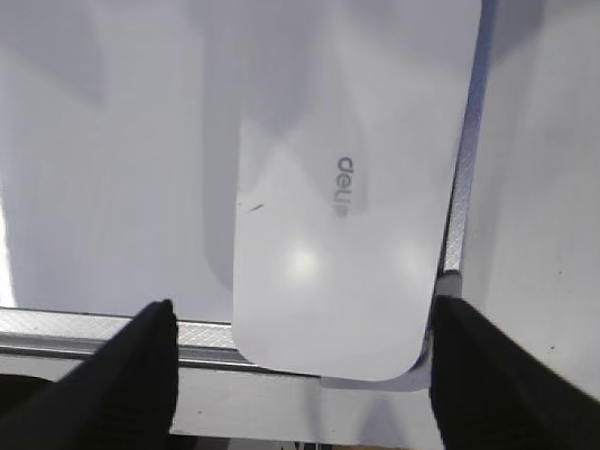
The distance between the lens and pixel x=524, y=21 is 179 mm.
The depth at pixel x=510, y=225 is 202 mm.
The Euclidean distance from pixel x=274, y=45 to the eraser @ x=349, y=184 measures 43 mm.
The distance from the camera to pixel x=112, y=272 is 210 mm.
Going straight from pixel x=524, y=21 to pixel x=510, y=225 covers 70 mm.
Between pixel x=344, y=416 and the eraser @ x=349, y=184, the nearer to the camera turns out to be the eraser @ x=349, y=184.
